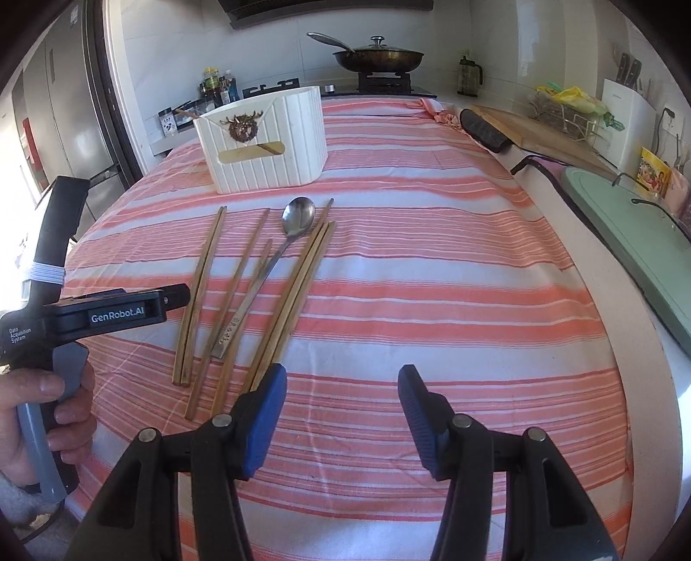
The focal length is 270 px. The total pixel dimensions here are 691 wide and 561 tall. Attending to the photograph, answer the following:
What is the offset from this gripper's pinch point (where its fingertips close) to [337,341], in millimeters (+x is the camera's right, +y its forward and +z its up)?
(-3, 40, 9)

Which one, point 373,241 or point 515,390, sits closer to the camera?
point 515,390

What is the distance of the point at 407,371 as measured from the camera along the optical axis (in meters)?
0.107

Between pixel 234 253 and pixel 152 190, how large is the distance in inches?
15.32

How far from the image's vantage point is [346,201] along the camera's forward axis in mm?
281

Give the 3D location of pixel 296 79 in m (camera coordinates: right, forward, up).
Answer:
(-0.179, 0.801, 0.895)

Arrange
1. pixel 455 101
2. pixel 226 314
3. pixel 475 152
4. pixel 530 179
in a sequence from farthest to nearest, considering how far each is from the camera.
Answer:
1. pixel 455 101
2. pixel 475 152
3. pixel 530 179
4. pixel 226 314

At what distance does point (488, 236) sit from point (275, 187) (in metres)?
0.266

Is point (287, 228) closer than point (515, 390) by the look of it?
No

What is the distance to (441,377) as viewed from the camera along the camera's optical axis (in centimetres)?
14.5

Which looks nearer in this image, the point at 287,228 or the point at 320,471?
the point at 320,471

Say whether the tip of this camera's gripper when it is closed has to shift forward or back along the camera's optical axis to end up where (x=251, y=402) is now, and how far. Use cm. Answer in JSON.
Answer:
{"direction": "back", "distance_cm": 4.4}

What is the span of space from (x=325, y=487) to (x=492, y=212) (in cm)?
29.1

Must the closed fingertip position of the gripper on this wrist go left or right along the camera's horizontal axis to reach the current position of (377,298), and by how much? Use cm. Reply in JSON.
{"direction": "right", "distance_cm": 2.5}

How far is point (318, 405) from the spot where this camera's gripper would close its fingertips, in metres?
0.031

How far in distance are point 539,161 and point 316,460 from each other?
1.193 feet

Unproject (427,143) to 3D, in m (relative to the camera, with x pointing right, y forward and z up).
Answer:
(0.155, 0.398, 0.276)

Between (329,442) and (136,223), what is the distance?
0.440 m

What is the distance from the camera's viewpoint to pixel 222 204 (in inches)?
12.33

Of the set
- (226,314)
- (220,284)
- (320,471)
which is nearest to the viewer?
(320,471)

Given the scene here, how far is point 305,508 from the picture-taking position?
10.2 cm

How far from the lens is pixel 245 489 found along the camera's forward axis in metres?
0.109

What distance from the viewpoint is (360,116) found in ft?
1.849

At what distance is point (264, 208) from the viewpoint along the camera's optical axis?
0.286m

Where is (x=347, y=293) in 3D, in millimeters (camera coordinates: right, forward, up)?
(5, 195, 4)

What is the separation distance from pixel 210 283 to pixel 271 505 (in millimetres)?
183

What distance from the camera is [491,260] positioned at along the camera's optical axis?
204mm
